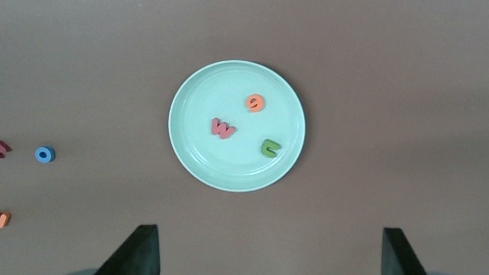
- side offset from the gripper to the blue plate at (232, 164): left 8.8 centimetres
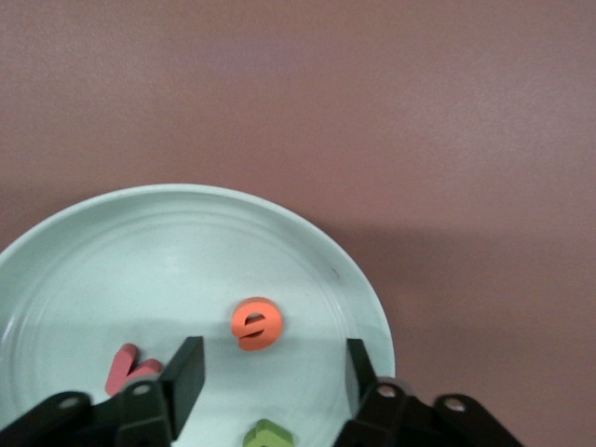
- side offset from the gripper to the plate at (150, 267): left 6.1 centimetres
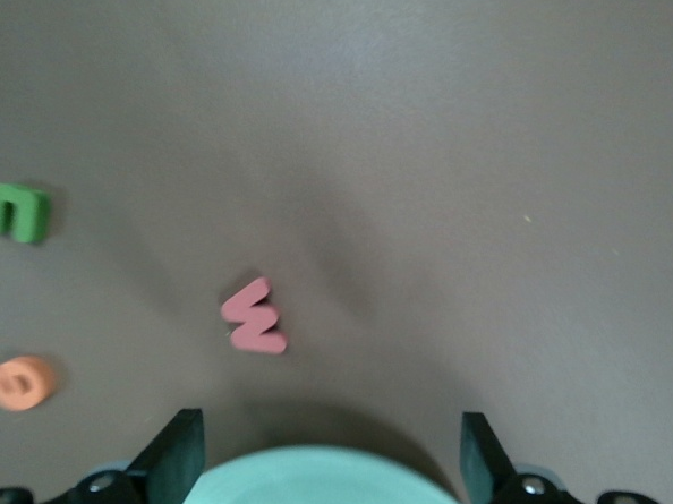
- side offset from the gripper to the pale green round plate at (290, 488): left 2.7 centimetres
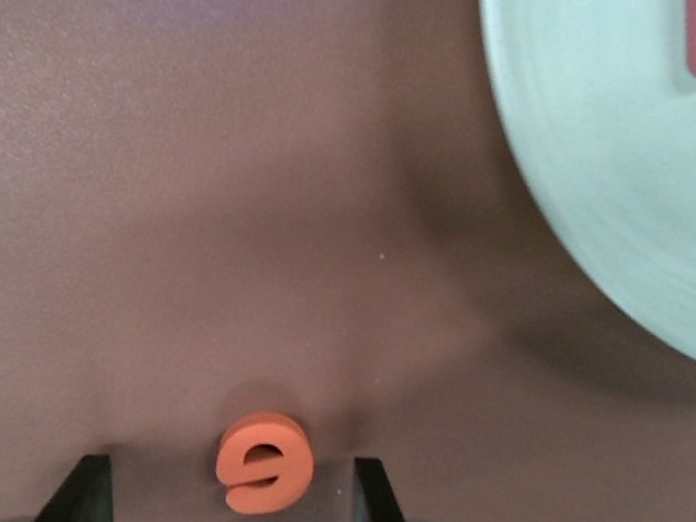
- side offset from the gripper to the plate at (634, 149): right 10.0 centimetres
